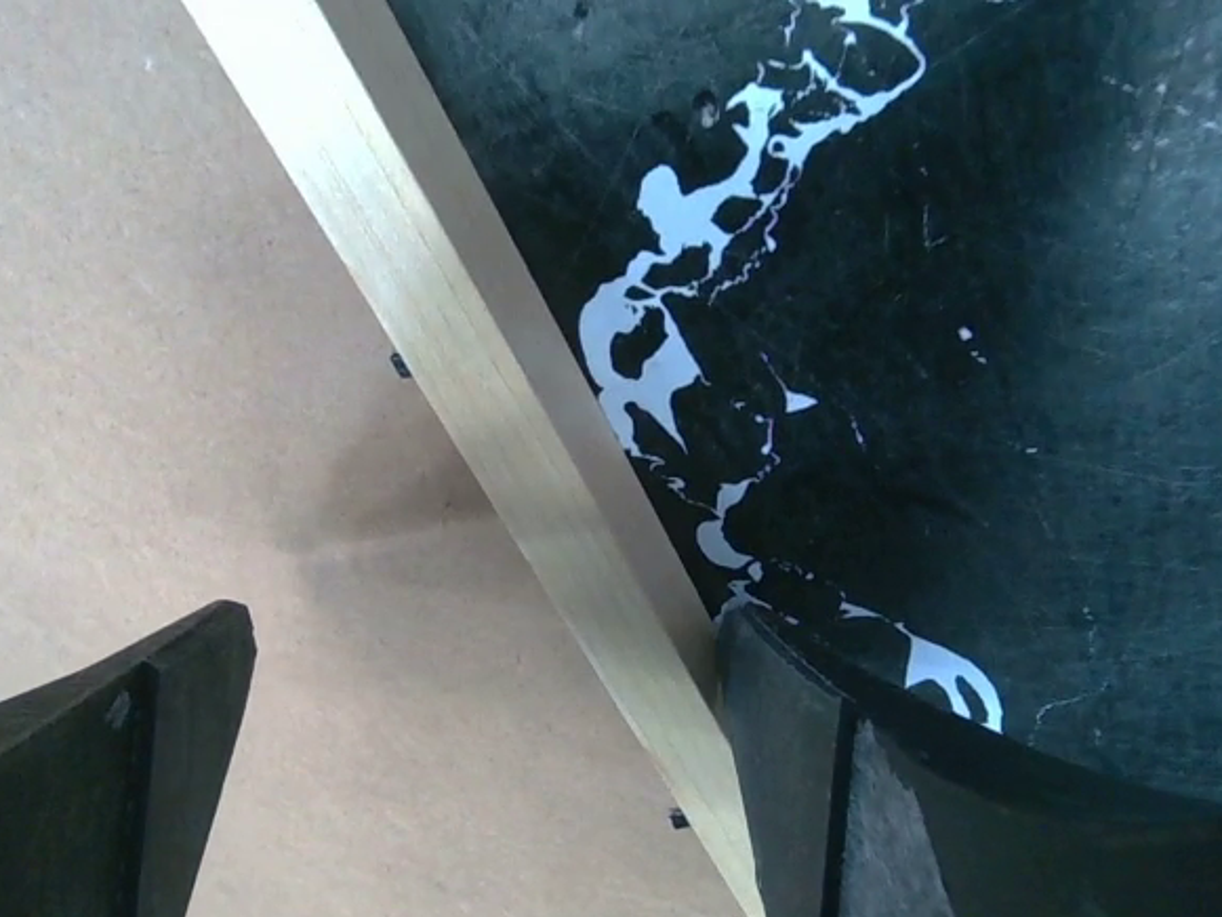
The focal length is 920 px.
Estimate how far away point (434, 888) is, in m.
0.23
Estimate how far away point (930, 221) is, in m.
0.10
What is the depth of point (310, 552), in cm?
16.5
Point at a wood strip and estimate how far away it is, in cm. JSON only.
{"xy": [318, 57], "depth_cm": 10.5}
